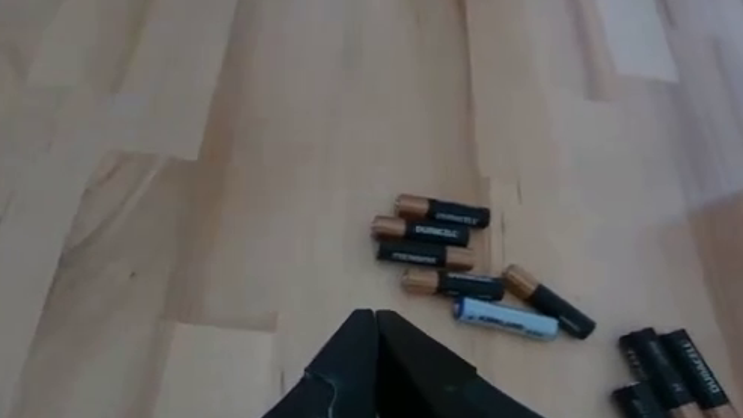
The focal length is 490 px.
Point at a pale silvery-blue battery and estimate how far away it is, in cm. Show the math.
Position in the image: (473, 311)
Endpoints: (454, 307), (557, 331)
Span in pixels = sqrt((557 - 454)**2 + (331 - 307)**2) = 106 px
Actual span ~ 4.4 cm
Depth = focal length * actual span / span in pixels = 490 * 4.4 / 106 = 20.3 cm
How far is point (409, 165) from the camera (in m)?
0.25
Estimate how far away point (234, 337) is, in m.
0.20
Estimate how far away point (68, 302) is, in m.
0.20
